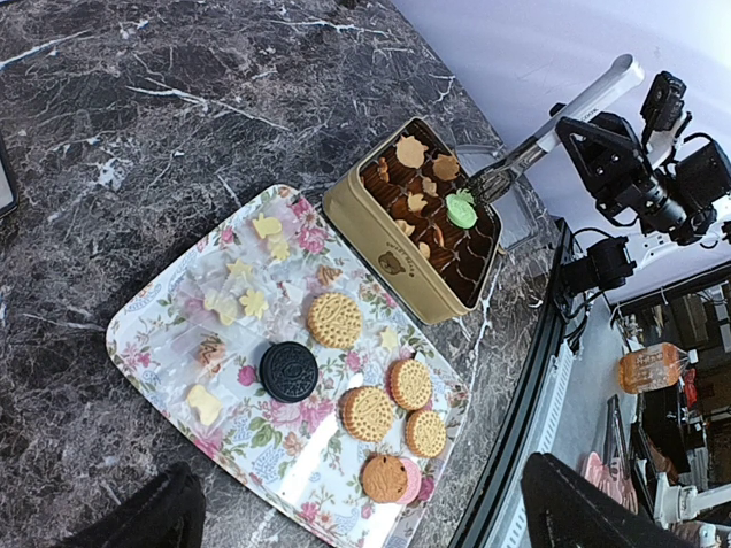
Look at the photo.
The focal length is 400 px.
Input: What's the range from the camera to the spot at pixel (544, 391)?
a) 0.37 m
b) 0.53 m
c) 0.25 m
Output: b) 0.53 m
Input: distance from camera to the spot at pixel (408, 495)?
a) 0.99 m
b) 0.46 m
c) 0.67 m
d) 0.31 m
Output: d) 0.31 m
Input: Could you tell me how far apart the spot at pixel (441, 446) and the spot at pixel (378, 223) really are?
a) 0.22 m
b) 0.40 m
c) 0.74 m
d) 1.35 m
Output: a) 0.22 m
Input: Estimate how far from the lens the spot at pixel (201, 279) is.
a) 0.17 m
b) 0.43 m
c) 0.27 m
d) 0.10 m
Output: c) 0.27 m
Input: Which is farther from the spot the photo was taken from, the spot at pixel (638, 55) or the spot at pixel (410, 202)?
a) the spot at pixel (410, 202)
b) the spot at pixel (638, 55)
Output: b) the spot at pixel (638, 55)
